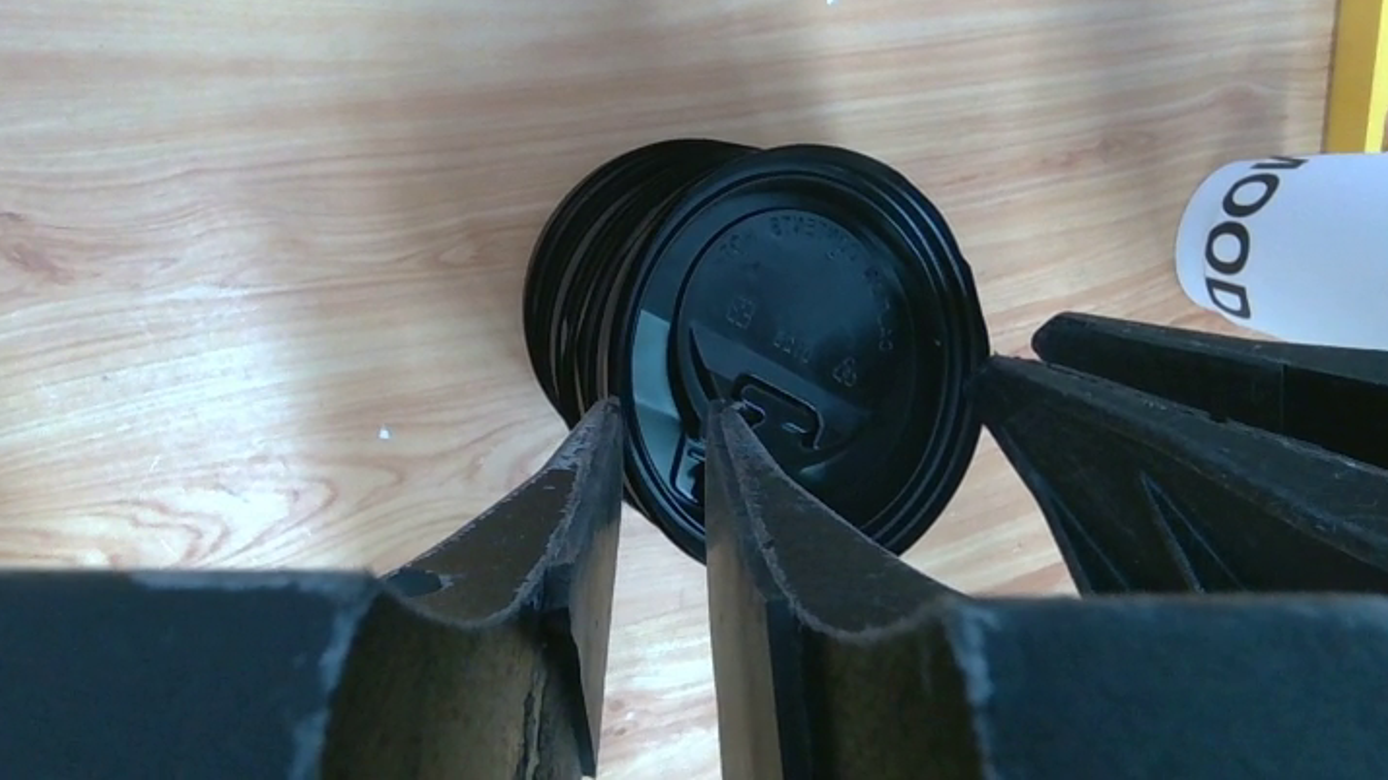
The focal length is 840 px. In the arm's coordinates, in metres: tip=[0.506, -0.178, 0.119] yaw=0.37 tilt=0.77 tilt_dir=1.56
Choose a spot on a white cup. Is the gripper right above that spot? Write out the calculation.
White cup: at (1326, 241)
Going straight down, the gripper lands at: (630, 392)
Error right in the image ≈ 0.247 m
Error up in the image ≈ 0.025 m
Image right, in the arm's axes = (cos(yaw), sin(yaw)) = (cos(0.37), sin(0.37)) = (0.932, 0.362)
Image up, in the arm's axes = (-sin(yaw), cos(yaw)) = (-0.362, 0.932)
Move = error right × image right + error up × image up = 0.247 × (0.932, 0.362) + 0.025 × (-0.362, 0.932) = (0.221, 0.113) m
Goal = tip + move = (0.506, -0.178) + (0.221, 0.113) = (0.727, -0.065) m
Distance to move = √(0.221² + 0.113²) = 0.248 m
Lined up (within 0.02 m)? 0.248 ≥ 0.02, so no
